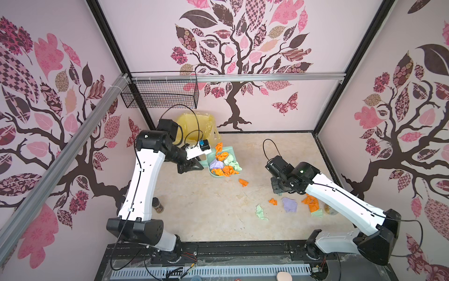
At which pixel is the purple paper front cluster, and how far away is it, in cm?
(290, 205), 89.2 cm
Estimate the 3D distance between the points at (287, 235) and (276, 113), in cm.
75.0
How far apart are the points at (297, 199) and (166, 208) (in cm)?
69.7
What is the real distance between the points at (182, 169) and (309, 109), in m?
0.97
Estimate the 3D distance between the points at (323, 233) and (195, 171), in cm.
70.8
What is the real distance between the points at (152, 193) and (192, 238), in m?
0.49
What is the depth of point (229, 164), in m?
0.69
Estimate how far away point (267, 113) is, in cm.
118.1
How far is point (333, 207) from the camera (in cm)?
47.8
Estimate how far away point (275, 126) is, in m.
1.25
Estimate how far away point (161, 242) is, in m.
0.55
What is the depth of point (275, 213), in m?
0.88
